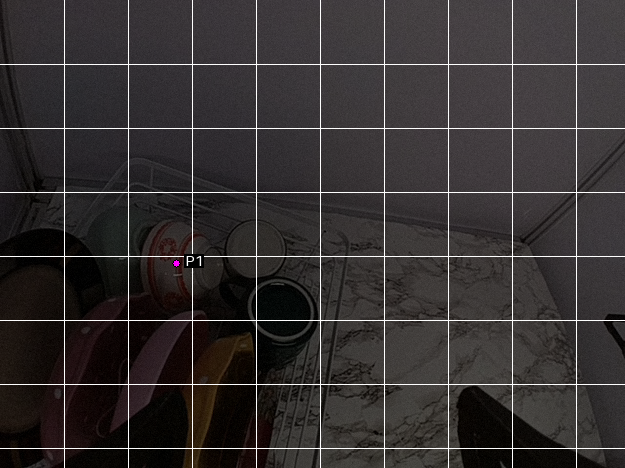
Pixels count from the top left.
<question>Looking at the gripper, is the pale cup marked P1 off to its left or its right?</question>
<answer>Confirmed: left.</answer>
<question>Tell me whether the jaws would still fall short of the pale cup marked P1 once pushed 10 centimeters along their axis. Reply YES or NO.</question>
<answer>YES</answer>
